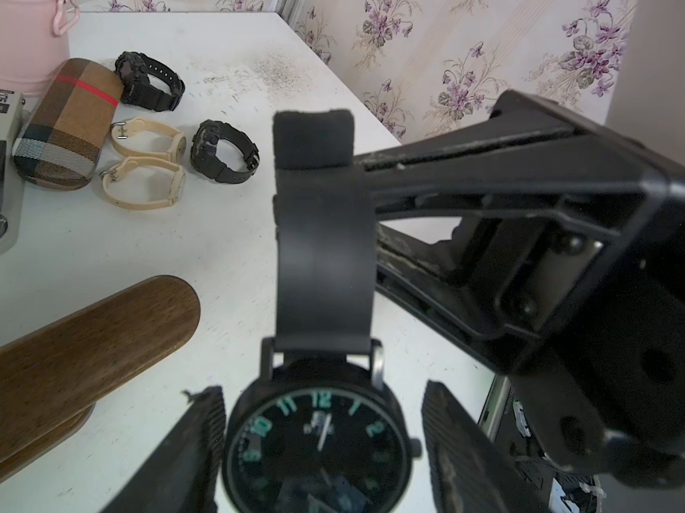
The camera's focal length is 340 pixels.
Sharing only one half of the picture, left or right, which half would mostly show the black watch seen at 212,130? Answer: left
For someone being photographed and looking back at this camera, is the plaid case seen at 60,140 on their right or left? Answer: right
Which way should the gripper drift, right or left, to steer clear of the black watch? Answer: right
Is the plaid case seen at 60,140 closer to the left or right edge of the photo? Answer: left
